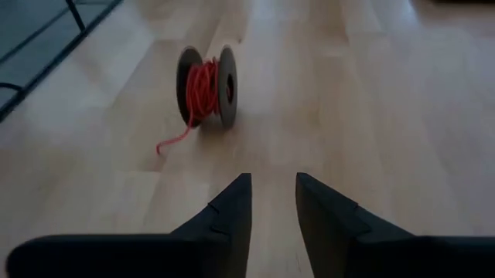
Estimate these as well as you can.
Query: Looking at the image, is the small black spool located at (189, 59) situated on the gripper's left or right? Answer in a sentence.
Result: To grasp the small black spool located at (189, 59), the jaws have to slide left.
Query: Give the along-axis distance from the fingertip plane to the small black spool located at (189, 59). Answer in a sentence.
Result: The approach depth from the fingertips to the small black spool located at (189, 59) is about 12 centimeters.
